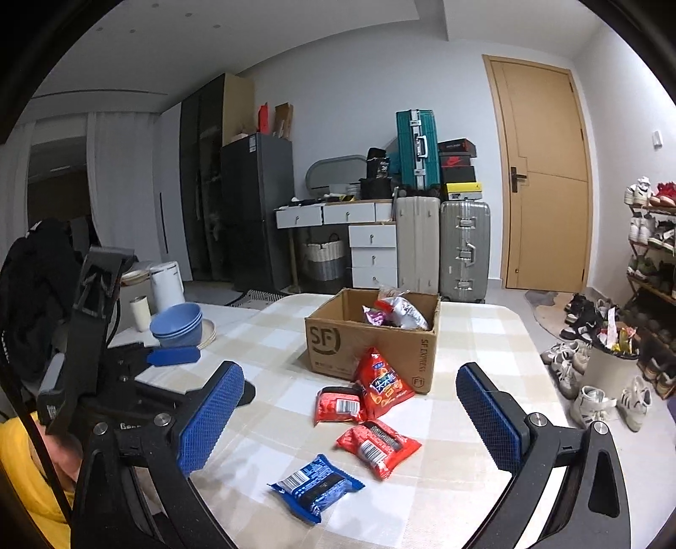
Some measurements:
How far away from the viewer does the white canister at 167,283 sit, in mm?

910

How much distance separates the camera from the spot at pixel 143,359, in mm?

179

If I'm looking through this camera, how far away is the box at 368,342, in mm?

365

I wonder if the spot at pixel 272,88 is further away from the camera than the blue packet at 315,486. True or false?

true

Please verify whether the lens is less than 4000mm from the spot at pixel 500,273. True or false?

true

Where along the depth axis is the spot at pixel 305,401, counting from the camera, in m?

0.367

